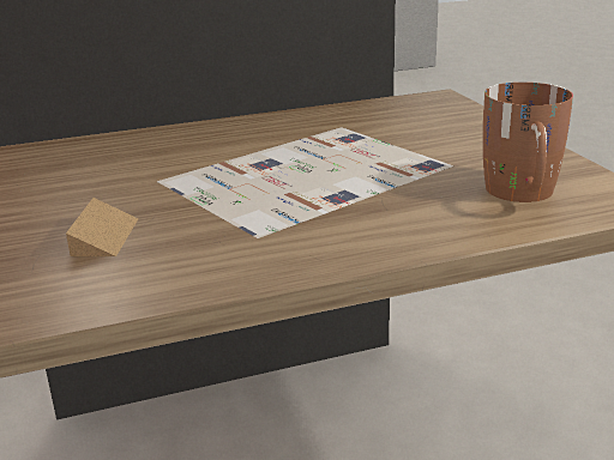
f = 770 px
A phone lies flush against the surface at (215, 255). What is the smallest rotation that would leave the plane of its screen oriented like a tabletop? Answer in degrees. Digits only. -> 0
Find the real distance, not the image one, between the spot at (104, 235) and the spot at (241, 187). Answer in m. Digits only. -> 0.189
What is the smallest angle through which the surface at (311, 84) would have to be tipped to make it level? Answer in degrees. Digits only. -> 90
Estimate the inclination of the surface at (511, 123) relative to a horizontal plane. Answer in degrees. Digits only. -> 89
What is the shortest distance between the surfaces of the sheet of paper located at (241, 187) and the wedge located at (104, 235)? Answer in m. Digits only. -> 0.068
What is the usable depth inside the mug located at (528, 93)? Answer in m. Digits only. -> 0.109
